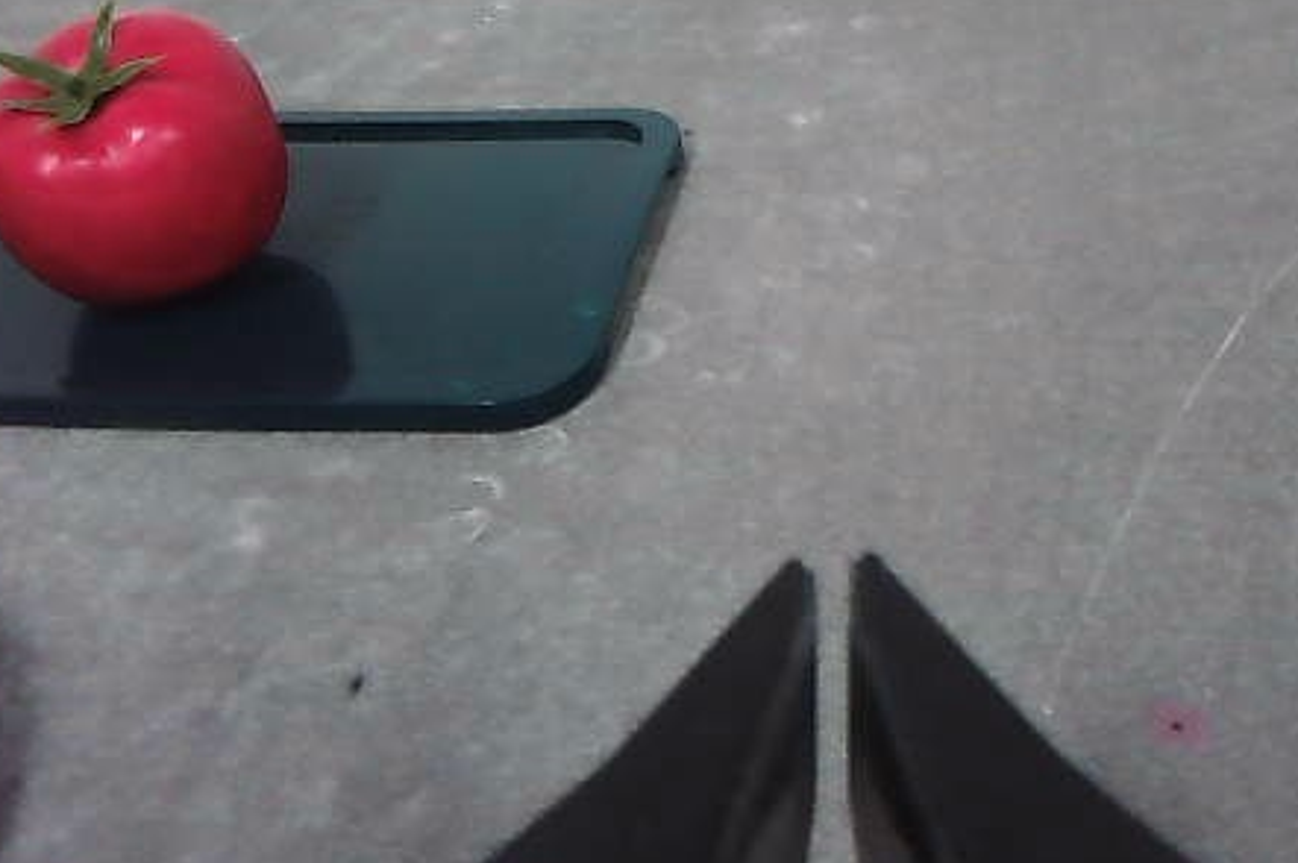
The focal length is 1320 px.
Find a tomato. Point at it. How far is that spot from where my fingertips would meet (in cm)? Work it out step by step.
Where the fingertips would meet: at (835, 601), depth ≈ 12.3 cm
Tomato: at (127, 157), depth ≈ 34.5 cm
Forward = object depth − fingertip depth = 34.5 − 12.3 = 22.2 cm
Right of the fingertips ≈ -18.1 cm
Down from the fingertips ≈ -6.2 cm
Total distance = √(forward² + right² + down²) = √(22.2² + (-18.1)² + (-6.2)²) = 29.3 cm
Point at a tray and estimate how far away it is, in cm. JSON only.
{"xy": [444, 274], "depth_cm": 38.4}
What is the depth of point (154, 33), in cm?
36.7
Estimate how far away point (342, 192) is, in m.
0.43
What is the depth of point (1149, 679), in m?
0.26
